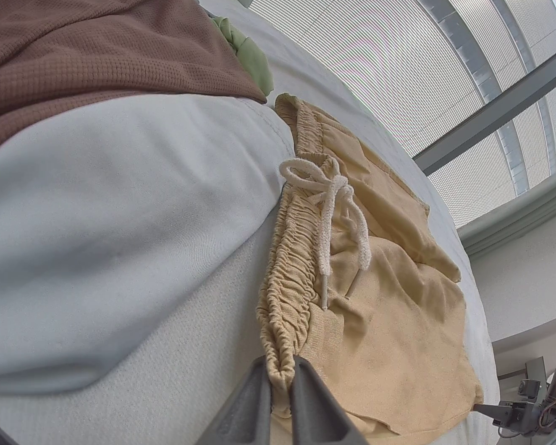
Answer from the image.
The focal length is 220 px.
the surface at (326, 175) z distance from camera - 159 mm
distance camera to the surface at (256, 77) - 199 mm
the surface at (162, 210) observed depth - 84 mm
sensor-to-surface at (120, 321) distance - 64 mm
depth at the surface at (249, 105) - 161 mm
